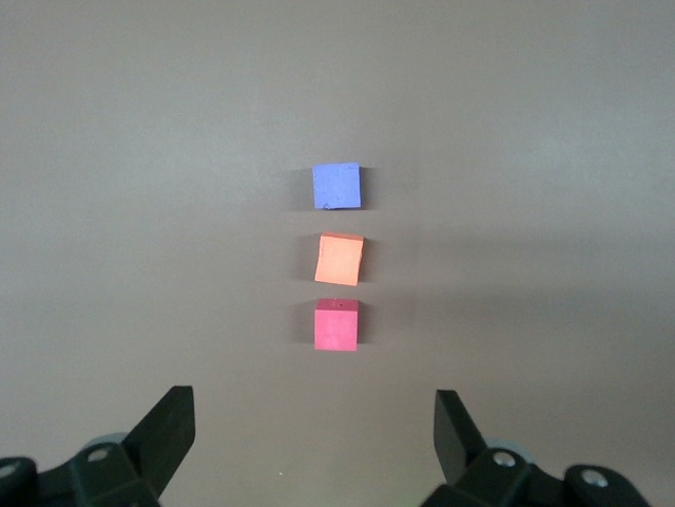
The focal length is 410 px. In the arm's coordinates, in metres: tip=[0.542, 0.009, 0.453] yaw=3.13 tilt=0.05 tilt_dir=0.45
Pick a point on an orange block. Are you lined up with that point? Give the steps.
Orange block: at (341, 260)
Going straight down, the gripper lands at: (347, 270)
Offset right in the picture ≈ -0.008 m
Offset up in the picture ≈ 0.015 m
Picture right, in the arm's axes = (cos(yaw), sin(yaw)) = (cos(3.13), sin(3.13)) = (-1.000, 0.012)
Picture up, in the arm's axes = (-sin(yaw), cos(yaw)) = (-0.012, -1.000)
Move = offset right * picture right + offset up * picture up = -0.008 * (-1.000, 0.012) + 0.015 * (-0.012, -1.000) = (0.008, -0.015) m
Goal = tip + move = (0.542, 0.009) + (0.008, -0.015) = (0.550, -0.006) m
Distance to move = sqrt(0.008^2 + (-0.015)^2) = 0.017 m
Lined up (within 0.02 m)? 0.017 < 0.02, so yes
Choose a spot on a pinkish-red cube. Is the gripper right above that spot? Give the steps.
Pinkish-red cube: at (338, 324)
Going straight down, the gripper lands at: (347, 270)
Offset right in the picture ≈ -0.014 m
Offset up in the picture ≈ -0.076 m
Picture right, in the arm's axes = (cos(yaw), sin(yaw)) = (cos(3.13), sin(3.13)) = (-1.000, 0.012)
Picture up, in the arm's axes = (-sin(yaw), cos(yaw)) = (-0.012, -1.000)
Move = offset right * picture right + offset up * picture up = -0.014 * (-1.000, 0.012) + (-0.076) * (-0.012, -1.000) = (0.015, 0.076) m
Goal = tip + move = (0.542, 0.009) + (0.015, 0.076) = (0.557, 0.085) m
Distance to move = sqrt(0.015^2 + 0.076^2) = 0.077 m
Lined up (within 0.02 m)? 0.077 >= 0.02, so no
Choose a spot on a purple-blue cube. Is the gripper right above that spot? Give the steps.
Purple-blue cube: at (338, 187)
Going straight down, the gripper lands at: (347, 270)
Offset right in the picture ≈ -0.010 m
Offset up in the picture ≈ 0.113 m
Picture right, in the arm's axes = (cos(yaw), sin(yaw)) = (cos(3.13), sin(3.13)) = (-1.000, 0.012)
Picture up, in the arm's axes = (-sin(yaw), cos(yaw)) = (-0.012, -1.000)
Move = offset right * picture right + offset up * picture up = -0.010 * (-1.000, 0.012) + 0.113 * (-0.012, -1.000) = (0.009, -0.113) m
Goal = tip + move = (0.542, 0.009) + (0.009, -0.113) = (0.551, -0.104) m
Distance to move = sqrt(0.009^2 + (-0.113)^2) = 0.113 m
Lined up (within 0.02 m)? 0.113 >= 0.02, so no
